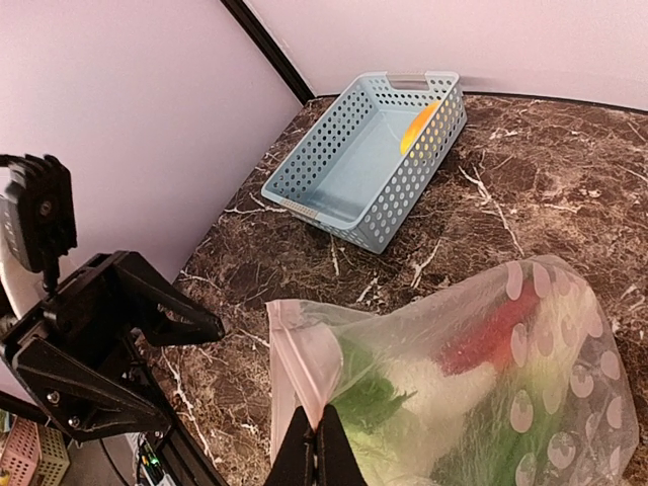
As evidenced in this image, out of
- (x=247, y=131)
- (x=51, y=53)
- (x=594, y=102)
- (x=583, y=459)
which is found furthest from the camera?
(x=247, y=131)

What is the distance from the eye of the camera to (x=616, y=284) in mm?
259

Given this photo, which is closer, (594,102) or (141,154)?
(594,102)

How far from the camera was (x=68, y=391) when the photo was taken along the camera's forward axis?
0.404 ft

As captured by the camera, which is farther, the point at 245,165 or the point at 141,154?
the point at 245,165

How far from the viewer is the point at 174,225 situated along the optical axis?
0.71 meters

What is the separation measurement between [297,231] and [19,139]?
546mm

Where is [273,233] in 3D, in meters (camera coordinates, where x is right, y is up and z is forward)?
(-0.070, 0.018, 0.590)

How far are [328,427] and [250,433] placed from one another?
385 millimetres

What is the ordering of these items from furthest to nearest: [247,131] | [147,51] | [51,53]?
[247,131] > [147,51] > [51,53]

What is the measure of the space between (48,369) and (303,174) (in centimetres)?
48.9

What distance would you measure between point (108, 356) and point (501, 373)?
10.78 inches

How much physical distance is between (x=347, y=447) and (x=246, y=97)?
806 millimetres

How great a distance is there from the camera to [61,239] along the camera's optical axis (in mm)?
145

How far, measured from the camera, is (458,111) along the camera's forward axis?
455mm

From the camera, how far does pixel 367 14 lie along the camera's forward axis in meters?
0.53

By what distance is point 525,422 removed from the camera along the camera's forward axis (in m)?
0.21

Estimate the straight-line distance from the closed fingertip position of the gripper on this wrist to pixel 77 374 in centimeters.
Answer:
11.2

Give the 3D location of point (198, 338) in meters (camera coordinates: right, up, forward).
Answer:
(-0.065, -0.054, 0.184)

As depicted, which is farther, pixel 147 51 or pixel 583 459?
pixel 147 51

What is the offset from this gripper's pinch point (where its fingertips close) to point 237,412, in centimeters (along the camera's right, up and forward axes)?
(-10.5, -17.7, 33.2)

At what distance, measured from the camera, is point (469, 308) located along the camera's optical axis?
0.23 m

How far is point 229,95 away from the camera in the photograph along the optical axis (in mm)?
726

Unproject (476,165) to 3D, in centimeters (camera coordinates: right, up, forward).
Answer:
(22.5, 10.8, 43.8)

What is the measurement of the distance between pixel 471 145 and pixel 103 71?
0.67 meters

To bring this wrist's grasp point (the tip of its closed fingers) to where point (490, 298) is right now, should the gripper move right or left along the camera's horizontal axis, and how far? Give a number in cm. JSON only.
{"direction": "right", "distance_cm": 13.7}

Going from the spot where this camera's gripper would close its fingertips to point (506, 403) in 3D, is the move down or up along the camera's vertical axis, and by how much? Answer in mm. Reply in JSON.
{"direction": "down", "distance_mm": 70}
